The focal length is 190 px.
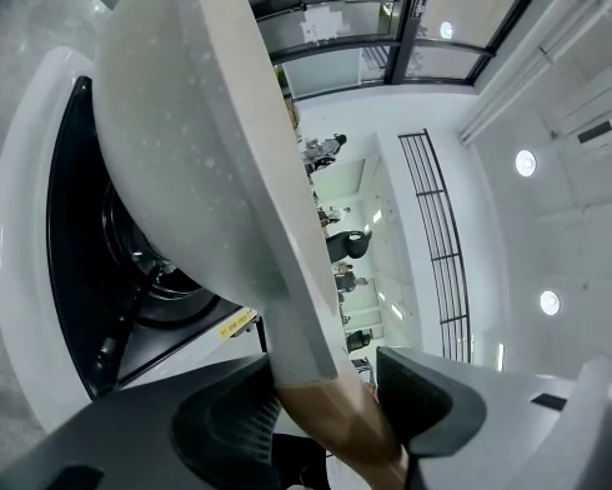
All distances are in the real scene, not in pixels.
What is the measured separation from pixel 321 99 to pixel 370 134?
1.440 metres

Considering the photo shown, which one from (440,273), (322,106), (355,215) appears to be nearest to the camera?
(322,106)

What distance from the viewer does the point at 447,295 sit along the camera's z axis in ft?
10.539

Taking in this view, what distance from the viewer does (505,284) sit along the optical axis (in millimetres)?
2886

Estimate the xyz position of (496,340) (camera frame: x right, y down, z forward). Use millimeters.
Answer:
(4631, 2314, 2921)

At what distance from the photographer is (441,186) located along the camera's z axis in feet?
11.049

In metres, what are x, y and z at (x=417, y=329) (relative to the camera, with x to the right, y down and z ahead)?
(2.412, 1.838, 3.435)

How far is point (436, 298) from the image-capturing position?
3258 mm

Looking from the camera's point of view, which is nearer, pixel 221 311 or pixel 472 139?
pixel 221 311

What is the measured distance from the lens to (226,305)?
0.225m

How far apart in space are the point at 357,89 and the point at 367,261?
5510mm

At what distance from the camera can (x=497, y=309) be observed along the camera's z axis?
2953 millimetres

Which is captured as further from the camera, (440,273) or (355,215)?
(355,215)

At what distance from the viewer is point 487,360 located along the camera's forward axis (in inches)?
114.67

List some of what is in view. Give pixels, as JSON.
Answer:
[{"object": "handle", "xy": [335, 420]}, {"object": "burner", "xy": [86, 265]}]

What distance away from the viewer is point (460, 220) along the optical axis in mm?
3259

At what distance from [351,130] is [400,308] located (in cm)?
448.0

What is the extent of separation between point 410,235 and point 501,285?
8.814ft
